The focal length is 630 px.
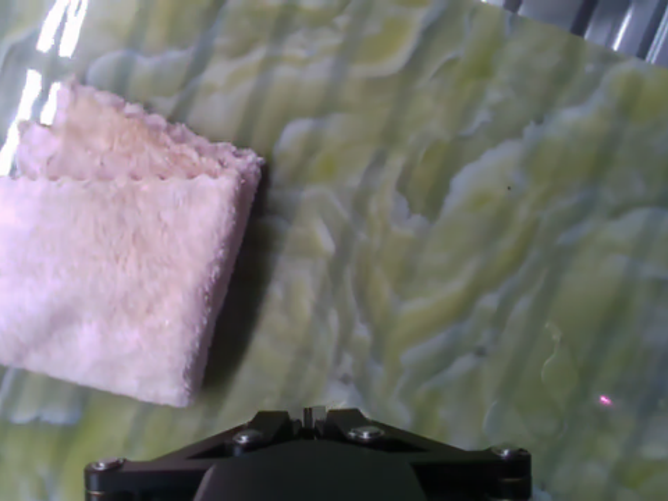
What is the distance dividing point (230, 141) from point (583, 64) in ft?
0.68

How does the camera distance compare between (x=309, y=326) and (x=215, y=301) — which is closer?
(x=215, y=301)

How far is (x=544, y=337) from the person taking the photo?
37.3 centimetres

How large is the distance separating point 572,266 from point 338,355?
14.6 centimetres

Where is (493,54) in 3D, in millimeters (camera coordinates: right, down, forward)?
(91, -111, 360)

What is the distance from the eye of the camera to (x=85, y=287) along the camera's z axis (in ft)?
1.14

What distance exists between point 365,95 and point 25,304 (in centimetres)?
22.6

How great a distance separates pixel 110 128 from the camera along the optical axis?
0.35 metres

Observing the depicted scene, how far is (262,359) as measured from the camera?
0.38 metres

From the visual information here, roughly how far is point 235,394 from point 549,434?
0.618 ft

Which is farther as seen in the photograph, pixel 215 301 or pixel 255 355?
pixel 255 355

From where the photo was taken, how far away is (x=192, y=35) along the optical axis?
1.202 ft

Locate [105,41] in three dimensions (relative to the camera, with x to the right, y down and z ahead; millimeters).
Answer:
(-135, -124, 369)

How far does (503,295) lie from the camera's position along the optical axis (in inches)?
14.65

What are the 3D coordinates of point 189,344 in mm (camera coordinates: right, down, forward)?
(-78, 51, 339)

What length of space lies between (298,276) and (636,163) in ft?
0.67

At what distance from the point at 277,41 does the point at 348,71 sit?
0.04 metres

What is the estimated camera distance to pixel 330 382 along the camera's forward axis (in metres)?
0.38

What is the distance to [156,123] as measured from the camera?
1.196 ft

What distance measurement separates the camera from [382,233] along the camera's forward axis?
0.37 meters
